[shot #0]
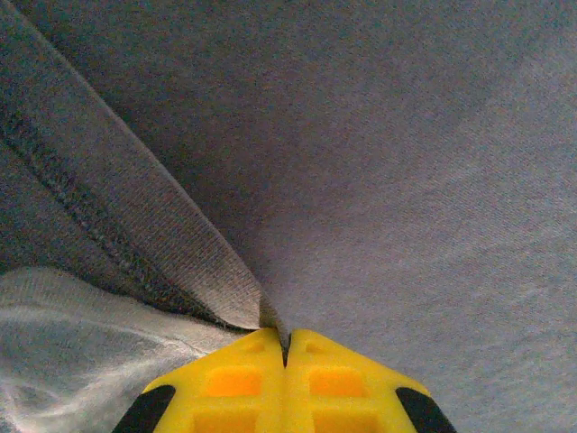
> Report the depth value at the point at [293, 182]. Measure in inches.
about 4.4 inches
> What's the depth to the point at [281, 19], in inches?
about 3.7 inches
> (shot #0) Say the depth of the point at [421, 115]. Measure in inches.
about 4.4 inches
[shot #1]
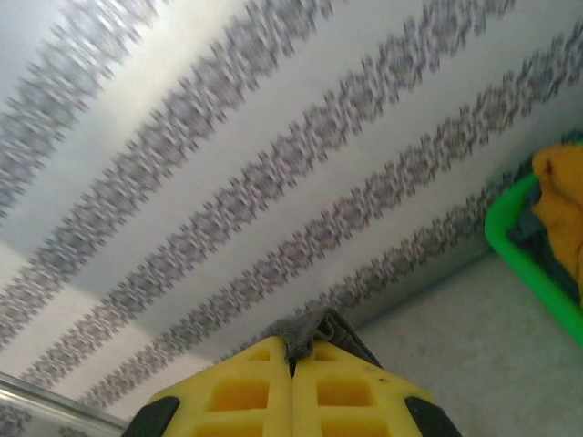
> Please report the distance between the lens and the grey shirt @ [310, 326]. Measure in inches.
about 3.6 inches
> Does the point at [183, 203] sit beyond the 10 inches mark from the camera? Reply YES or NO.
YES
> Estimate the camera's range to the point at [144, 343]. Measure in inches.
about 28.7 inches
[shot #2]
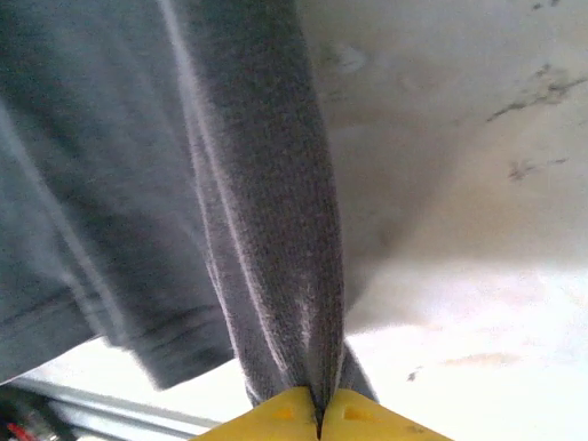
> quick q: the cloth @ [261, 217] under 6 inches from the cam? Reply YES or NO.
YES
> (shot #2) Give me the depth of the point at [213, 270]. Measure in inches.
about 5.4 inches
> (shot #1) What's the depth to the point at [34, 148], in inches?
about 19.1 inches
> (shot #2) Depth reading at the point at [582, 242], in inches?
about 3.6 inches
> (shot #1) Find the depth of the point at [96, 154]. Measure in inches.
about 19.4 inches
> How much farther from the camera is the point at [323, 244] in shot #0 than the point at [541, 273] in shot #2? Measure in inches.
0.9 inches
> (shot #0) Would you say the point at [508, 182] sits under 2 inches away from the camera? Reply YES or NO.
NO
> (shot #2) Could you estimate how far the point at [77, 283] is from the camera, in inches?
about 6.9 inches
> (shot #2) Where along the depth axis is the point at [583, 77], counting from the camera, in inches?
about 3.0 inches
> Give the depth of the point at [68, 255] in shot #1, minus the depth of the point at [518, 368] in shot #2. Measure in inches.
18.7 inches
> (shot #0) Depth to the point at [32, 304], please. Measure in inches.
about 4.0 inches
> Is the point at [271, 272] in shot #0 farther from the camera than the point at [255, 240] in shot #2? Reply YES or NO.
YES
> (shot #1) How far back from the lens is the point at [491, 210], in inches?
about 19.7 inches
